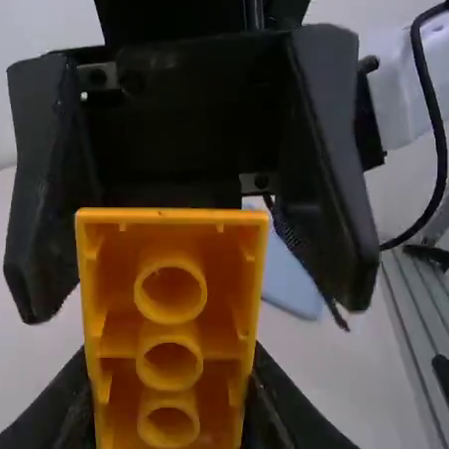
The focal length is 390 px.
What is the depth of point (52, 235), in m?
0.083
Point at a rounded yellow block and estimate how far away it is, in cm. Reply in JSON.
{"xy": [169, 319], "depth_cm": 7.2}
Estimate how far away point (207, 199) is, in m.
0.142
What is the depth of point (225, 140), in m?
0.134
